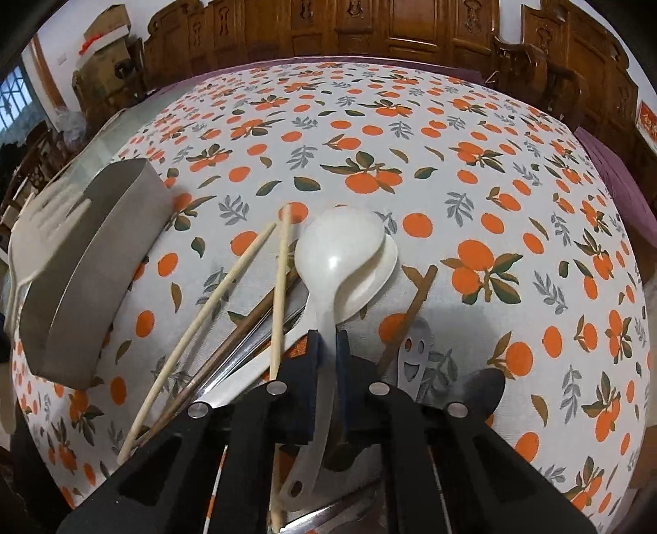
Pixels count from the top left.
point (326,333)/point (432,158) farther from lens:
point (432,158)
camera range to point (494,95):
288 mm
measured depth of point (289,111):
265 mm
point (132,341) camera depth:
140 mm
closer one (point (423,372), point (311,369)):
point (311,369)
spatial distance point (289,111) to point (311,369):
302 mm
